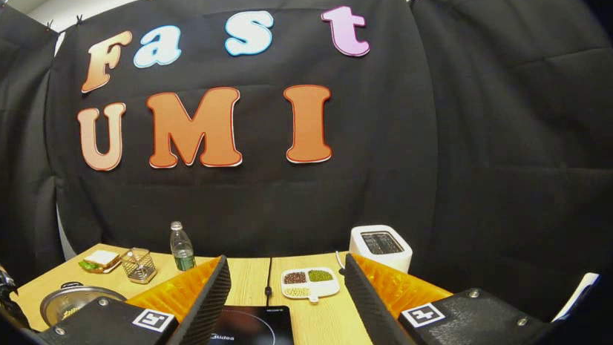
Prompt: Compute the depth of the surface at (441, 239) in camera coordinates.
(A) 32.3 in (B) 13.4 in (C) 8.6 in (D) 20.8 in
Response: (A)

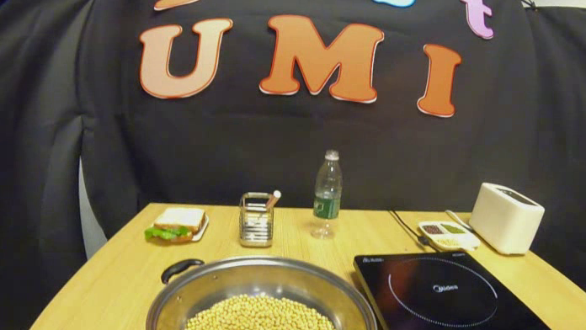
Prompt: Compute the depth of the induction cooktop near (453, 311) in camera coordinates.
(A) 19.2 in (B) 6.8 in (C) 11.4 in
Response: (C)

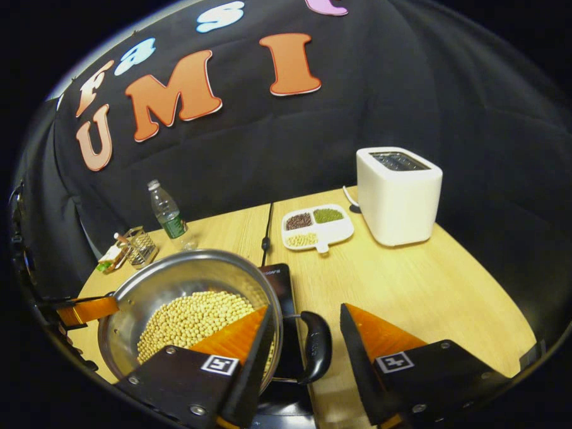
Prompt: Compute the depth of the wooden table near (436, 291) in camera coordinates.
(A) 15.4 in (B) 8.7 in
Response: (B)

